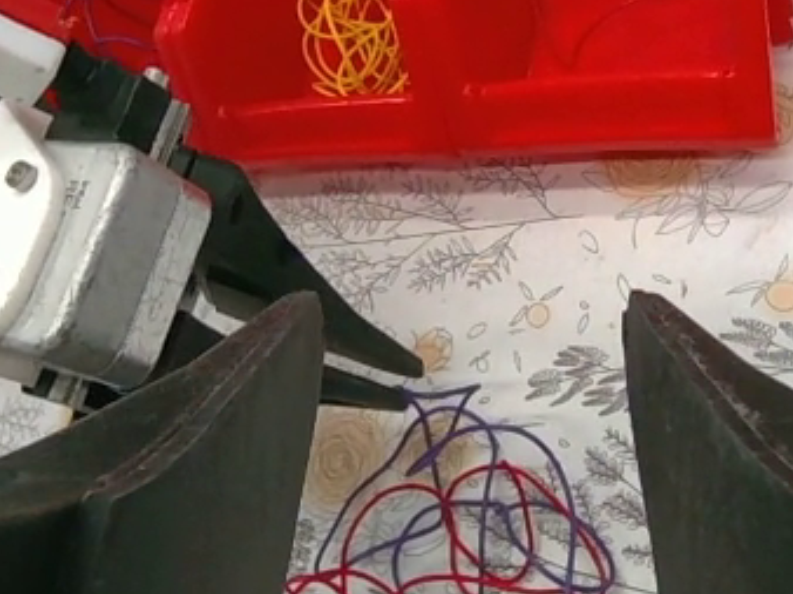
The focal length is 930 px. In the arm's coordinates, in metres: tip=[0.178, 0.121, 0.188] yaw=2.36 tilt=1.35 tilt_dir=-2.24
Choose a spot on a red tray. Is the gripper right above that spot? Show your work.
Red tray: pixel (590, 1)
Going straight down, the gripper lands at: (734, 476)
Gap right in the picture ≈ -0.037 m
Gap up in the picture ≈ 0.195 m
Picture right, in the arm's axes = (cos(yaw), sin(yaw)) = (cos(2.36), sin(2.36)) = (-0.710, 0.704)
Picture up, in the arm's axes = (-sin(yaw), cos(yaw)) = (-0.704, -0.710)
Move = gap right · picture right + gap up · picture up = -0.037 · (-0.710, 0.704) + 0.195 · (-0.704, -0.710) = (-0.111, -0.164) m
New position = tip + move = (0.178, 0.121) + (-0.111, -0.164) = (0.067, -0.043) m
Length of the move = √((-0.111)² + (-0.164)²) = 0.198 m
Lined up (within 0.02 m)? 0.198 ≥ 0.02, so no
